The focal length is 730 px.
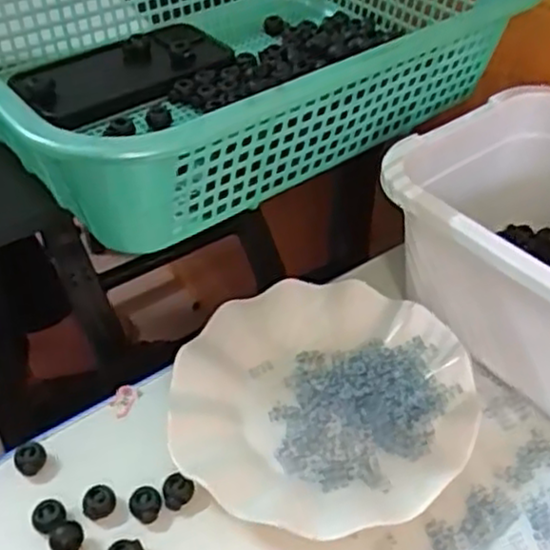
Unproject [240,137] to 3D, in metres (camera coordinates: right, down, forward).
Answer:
(-0.019, -0.074, 0.389)

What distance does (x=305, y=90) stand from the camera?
39.1 centimetres

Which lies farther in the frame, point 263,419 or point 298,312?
point 298,312

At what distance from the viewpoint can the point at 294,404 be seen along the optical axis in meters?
0.465

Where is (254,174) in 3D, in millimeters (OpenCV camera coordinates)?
(-12, -60, 428)

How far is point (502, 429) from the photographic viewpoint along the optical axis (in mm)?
465

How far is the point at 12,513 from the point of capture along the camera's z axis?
415 millimetres

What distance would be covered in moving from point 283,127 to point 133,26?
26.8 centimetres

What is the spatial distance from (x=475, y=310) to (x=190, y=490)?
215 millimetres

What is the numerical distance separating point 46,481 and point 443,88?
1.205 ft

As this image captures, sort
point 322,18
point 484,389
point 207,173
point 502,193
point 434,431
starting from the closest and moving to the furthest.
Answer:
point 207,173 → point 434,431 → point 484,389 → point 502,193 → point 322,18

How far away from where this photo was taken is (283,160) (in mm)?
439

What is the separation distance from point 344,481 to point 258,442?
57 millimetres

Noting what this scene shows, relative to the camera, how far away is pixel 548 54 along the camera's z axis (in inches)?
21.05

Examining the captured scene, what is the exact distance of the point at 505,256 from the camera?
404 mm

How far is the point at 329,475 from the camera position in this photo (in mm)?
428

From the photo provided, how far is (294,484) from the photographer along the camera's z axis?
1.389ft

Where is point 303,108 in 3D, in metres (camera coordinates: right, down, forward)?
(0.016, -0.095, 0.410)

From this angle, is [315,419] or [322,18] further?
[322,18]

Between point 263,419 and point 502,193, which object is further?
point 502,193

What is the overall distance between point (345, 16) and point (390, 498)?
0.421 meters

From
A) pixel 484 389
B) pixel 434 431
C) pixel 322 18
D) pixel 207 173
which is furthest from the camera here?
pixel 322 18

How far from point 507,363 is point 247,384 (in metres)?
0.173
